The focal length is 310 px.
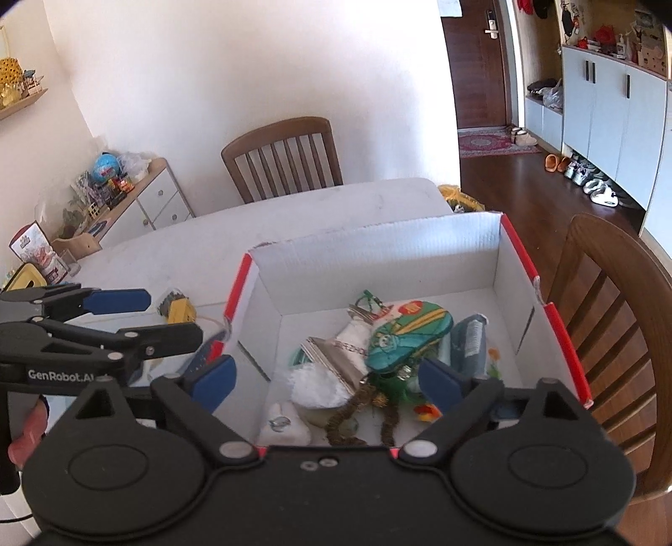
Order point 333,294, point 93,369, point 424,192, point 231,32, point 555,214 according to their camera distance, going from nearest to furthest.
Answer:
point 93,369, point 333,294, point 424,192, point 231,32, point 555,214

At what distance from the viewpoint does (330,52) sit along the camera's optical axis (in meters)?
0.925

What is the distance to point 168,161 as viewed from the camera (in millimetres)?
1229

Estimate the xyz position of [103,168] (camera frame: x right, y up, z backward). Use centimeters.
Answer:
(-102.6, 53.9, -106.9)

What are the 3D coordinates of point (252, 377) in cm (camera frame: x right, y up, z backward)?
(-7.7, -9.0, -29.7)

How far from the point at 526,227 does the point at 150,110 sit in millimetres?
1979

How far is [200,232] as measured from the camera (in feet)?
2.107

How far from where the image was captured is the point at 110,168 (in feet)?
3.547

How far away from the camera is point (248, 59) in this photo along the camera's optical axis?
3.061 ft

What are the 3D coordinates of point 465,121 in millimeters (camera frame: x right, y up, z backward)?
(1258, 1543, -2412)

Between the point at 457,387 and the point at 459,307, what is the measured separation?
0.869ft

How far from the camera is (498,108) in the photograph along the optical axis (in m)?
2.288

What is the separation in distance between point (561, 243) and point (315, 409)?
1.662 metres

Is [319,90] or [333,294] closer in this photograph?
[333,294]

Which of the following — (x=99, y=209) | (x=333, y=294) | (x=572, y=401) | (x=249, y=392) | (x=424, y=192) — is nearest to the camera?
(x=572, y=401)

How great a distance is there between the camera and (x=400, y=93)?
3.382 ft

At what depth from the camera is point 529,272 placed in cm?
22.2

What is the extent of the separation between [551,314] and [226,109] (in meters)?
1.302

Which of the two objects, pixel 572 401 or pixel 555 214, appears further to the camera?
pixel 555 214

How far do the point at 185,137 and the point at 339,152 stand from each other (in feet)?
2.248

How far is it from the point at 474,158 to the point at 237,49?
6.290 ft

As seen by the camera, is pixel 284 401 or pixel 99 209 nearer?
pixel 284 401

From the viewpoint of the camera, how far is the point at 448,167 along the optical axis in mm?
1250
